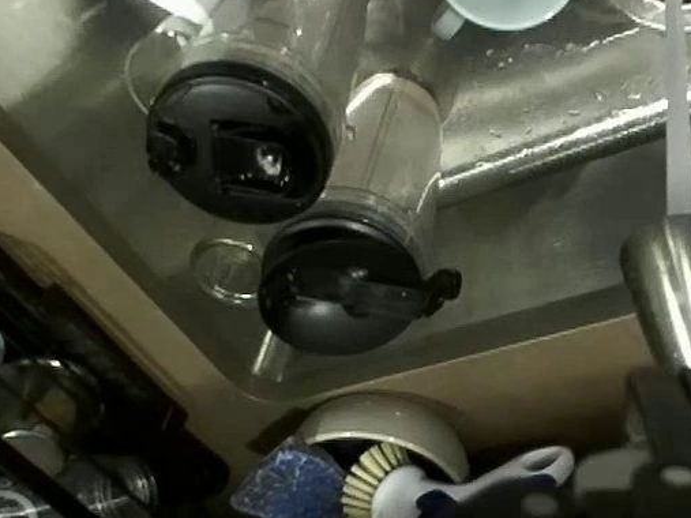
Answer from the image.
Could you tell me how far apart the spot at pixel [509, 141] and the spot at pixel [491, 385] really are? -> 18.9 cm
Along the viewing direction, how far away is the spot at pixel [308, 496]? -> About 66.9 cm from the camera.
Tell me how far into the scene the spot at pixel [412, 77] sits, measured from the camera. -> Roughly 71.7 cm from the viewpoint.
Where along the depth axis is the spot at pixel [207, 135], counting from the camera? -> Looks like 53.9 cm.
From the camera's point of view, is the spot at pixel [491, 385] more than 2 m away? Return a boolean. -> false
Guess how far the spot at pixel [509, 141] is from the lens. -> That's 72.9 cm.
